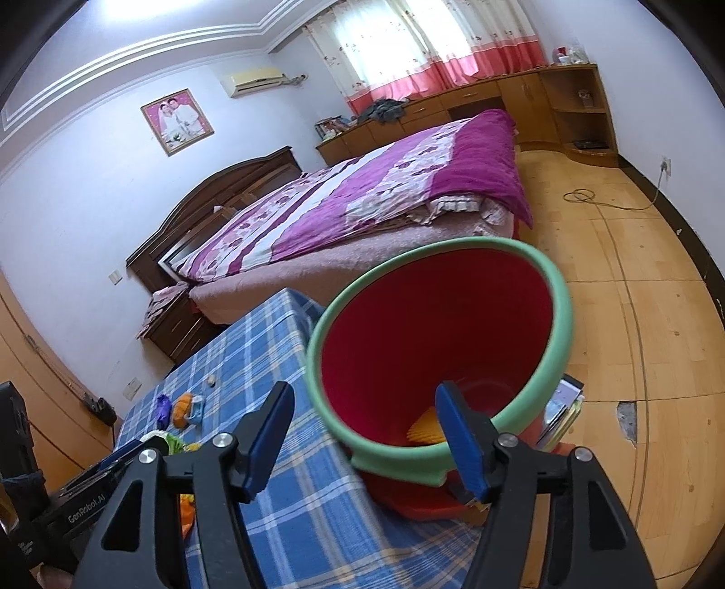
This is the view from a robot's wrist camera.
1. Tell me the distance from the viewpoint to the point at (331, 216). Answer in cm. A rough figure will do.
The point at (331, 216) sits about 86 centimetres away.
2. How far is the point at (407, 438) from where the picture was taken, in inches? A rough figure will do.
Roughly 15 inches.
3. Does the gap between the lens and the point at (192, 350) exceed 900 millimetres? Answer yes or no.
Yes.
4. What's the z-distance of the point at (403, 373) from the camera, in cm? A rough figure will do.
Maybe 38 centimetres.
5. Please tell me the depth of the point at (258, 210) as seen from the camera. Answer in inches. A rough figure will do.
Close to 80 inches.
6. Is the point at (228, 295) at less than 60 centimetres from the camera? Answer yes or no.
No.
